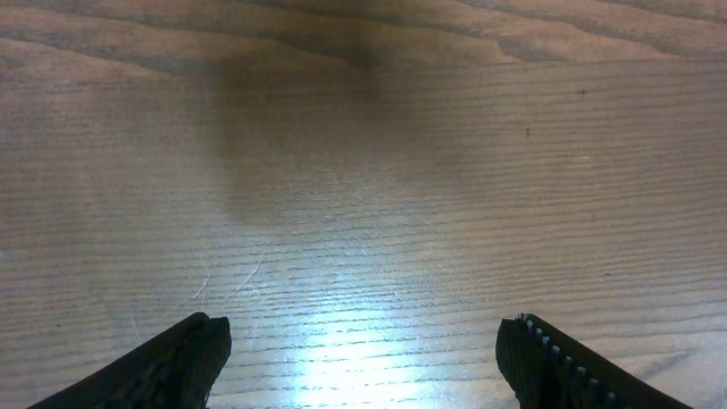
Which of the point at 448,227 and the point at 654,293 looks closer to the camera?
the point at 448,227

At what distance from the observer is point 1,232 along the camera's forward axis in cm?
16.5

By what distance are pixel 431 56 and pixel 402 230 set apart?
0.09 m

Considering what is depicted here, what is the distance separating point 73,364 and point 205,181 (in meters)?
0.11

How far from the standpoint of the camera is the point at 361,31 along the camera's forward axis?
181mm

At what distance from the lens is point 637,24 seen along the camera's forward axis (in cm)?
20.4

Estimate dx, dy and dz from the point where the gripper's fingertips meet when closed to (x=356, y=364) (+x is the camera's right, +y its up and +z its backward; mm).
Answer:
(-4, -52, -103)

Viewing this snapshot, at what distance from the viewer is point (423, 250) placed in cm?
19.8

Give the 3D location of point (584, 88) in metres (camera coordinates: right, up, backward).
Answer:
(0.121, 0.065, -0.203)

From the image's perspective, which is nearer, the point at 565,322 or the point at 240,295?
the point at 240,295

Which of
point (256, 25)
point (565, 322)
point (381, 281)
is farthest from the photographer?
point (565, 322)

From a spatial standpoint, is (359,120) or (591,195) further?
(591,195)

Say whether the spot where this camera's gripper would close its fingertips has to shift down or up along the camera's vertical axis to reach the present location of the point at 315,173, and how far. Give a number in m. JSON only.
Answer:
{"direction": "up", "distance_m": 0.050}

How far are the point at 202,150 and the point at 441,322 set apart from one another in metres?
0.15

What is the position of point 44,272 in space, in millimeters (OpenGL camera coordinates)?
(-149, -31, -169)

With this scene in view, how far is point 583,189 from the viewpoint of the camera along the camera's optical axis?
0.21m

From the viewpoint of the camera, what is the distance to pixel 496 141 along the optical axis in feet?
0.65

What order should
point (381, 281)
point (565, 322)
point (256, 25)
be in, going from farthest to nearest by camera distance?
1. point (565, 322)
2. point (381, 281)
3. point (256, 25)

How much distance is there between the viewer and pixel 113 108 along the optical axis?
167 mm

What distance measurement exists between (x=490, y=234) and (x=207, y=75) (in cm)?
16.5

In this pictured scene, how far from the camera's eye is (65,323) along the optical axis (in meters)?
0.17

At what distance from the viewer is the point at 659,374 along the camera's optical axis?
232 mm

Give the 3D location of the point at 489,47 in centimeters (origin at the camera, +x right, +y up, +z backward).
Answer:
(6.4, 8.3, -19.2)

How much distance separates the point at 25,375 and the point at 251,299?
109mm

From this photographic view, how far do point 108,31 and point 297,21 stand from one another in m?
0.08

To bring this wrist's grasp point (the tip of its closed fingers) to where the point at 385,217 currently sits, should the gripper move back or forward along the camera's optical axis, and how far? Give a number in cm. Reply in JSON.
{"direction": "forward", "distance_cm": 9.7}

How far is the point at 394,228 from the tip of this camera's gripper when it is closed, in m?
0.10
